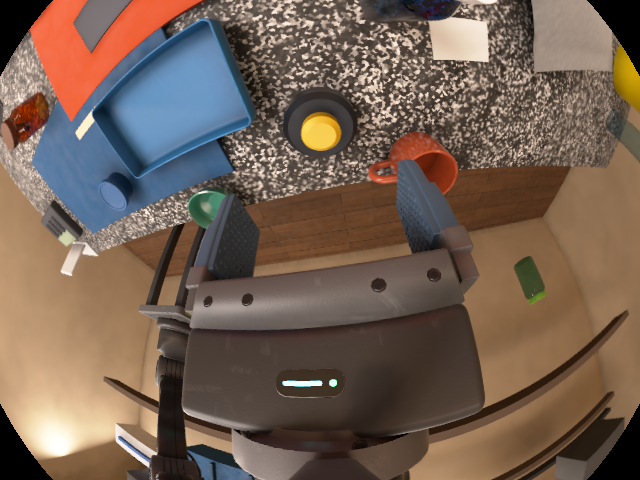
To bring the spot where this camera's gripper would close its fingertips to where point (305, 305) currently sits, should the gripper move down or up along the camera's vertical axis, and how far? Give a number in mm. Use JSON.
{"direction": "down", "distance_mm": 45}

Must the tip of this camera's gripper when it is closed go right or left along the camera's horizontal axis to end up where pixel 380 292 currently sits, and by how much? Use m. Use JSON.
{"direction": "right", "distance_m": 0.018}

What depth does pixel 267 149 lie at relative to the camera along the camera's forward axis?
282 mm

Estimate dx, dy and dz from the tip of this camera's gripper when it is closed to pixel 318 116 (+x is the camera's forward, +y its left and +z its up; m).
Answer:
(0.074, 0.001, 0.105)

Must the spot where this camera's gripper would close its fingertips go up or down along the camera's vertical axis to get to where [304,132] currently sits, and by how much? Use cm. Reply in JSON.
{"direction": "up", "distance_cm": 9.2}

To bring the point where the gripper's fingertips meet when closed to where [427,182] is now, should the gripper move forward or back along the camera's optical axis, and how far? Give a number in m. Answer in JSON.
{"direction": "back", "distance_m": 0.037}

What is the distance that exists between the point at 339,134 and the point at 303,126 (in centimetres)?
4.1

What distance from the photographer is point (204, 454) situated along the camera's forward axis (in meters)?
0.595

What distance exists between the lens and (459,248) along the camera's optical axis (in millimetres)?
67

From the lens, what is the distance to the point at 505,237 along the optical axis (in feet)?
5.037

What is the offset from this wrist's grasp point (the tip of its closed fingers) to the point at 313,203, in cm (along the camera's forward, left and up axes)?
(125.6, 4.2, 21.1)

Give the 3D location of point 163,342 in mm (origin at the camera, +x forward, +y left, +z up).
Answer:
(394, 386, -253)

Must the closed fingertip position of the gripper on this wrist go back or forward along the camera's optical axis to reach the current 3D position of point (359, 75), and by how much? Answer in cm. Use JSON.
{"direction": "forward", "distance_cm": 7.2}

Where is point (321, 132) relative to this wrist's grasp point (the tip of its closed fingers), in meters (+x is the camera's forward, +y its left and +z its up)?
(0.084, -0.002, 0.090)

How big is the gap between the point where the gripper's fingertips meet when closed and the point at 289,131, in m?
0.147

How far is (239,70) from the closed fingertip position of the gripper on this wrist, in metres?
0.190

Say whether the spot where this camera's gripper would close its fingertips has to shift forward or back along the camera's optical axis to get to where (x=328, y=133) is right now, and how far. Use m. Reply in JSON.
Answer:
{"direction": "forward", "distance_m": 0.085}

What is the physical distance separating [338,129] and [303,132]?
0.126 feet

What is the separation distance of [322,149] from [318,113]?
0.042 m

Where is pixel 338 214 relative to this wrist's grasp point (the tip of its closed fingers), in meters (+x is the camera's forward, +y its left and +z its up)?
(1.347, -0.127, 0.150)
